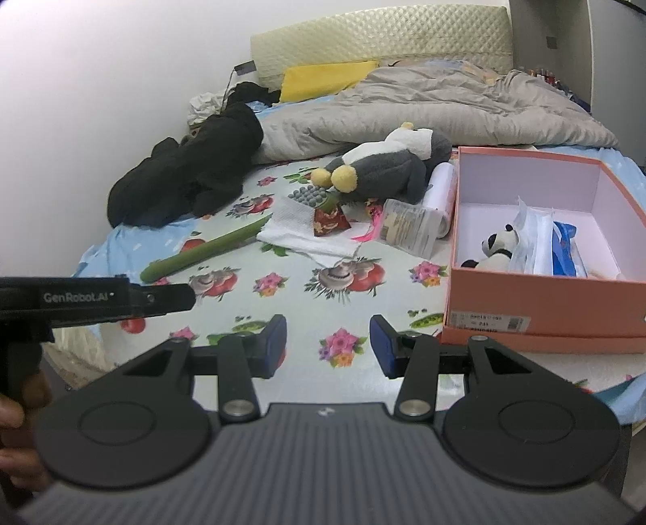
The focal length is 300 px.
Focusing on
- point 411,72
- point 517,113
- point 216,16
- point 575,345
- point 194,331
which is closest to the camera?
point 575,345

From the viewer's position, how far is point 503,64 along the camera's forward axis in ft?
4.877

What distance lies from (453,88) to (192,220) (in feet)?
3.259

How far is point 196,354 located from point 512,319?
0.302m

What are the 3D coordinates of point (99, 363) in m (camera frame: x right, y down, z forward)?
(-0.463, 0.224, 0.448)

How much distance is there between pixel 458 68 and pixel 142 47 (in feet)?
5.941

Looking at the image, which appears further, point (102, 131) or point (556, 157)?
point (102, 131)

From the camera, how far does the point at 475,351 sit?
0.280 ft

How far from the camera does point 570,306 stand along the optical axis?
0.228m

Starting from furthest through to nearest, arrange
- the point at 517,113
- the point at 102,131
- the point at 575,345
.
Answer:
the point at 102,131, the point at 517,113, the point at 575,345

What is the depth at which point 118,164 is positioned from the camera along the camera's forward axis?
1310mm

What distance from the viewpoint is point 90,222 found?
116.0 cm

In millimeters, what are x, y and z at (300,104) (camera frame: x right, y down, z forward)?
(-147, -819, 1515)

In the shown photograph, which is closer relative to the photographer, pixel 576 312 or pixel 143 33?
pixel 576 312

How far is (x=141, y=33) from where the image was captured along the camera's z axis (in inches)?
48.38

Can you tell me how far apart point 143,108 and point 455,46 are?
2.031 m

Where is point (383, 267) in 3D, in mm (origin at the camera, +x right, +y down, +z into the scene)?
(89, 22, 468)

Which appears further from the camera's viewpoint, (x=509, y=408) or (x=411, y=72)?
(x=411, y=72)

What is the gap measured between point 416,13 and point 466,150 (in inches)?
67.91

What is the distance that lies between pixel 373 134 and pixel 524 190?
45.2 cm

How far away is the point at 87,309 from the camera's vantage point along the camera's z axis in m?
0.115

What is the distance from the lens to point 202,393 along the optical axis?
1.105ft

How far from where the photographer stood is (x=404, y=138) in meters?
0.598
